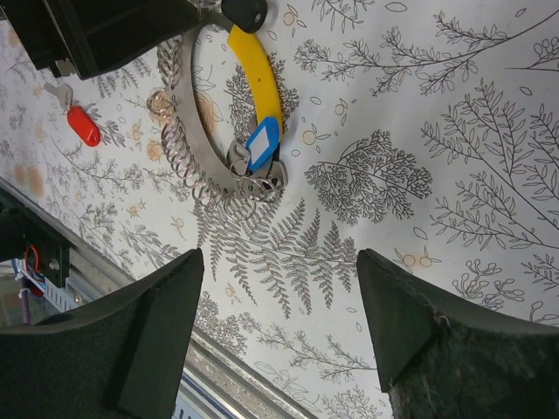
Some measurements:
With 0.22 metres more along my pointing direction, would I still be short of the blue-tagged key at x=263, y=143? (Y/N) N.
